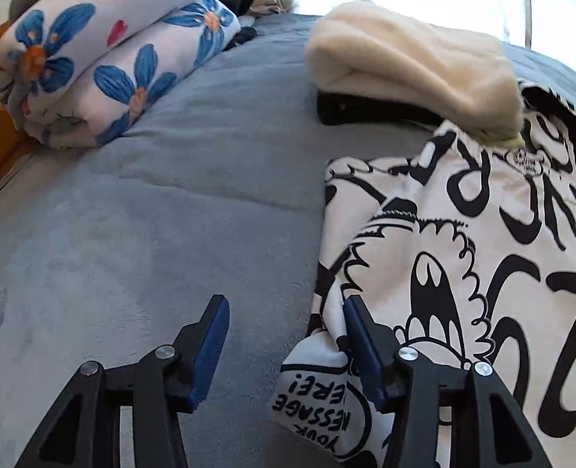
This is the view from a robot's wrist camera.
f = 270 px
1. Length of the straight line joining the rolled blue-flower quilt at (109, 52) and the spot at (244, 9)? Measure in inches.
25.9 inches.
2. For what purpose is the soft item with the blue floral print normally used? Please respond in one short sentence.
It is normally used as bedding for comfort while resting.
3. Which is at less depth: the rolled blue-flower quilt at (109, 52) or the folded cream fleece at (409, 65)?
The folded cream fleece.
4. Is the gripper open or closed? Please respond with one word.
Open
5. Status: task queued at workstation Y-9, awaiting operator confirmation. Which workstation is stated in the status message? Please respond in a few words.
Workstation Y-9
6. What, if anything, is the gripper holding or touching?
Black-and-white patterned fabric
